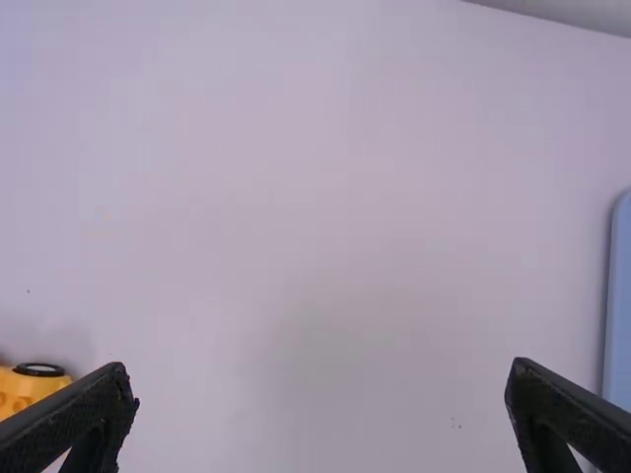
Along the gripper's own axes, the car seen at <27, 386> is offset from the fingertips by 17.4 centimeters to the left, 10.5 centimeters down and 9.6 centimeters forward.
